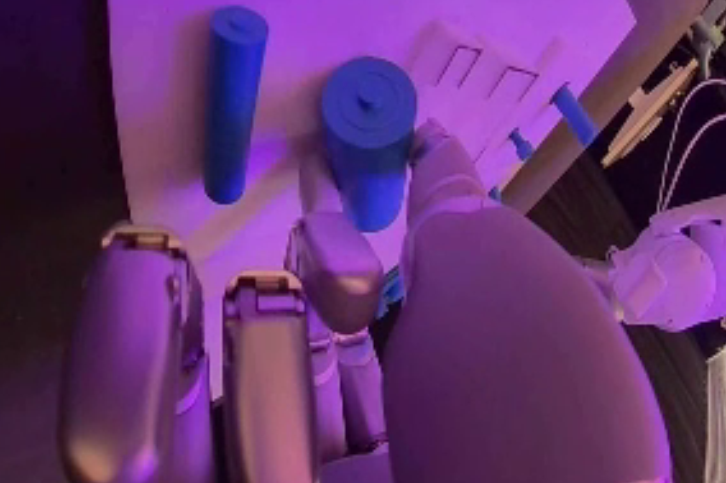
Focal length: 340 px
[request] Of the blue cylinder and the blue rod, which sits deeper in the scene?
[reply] the blue cylinder
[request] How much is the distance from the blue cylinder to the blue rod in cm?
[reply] approx. 4.4 centimetres
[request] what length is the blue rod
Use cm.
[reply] approx. 4.8 centimetres
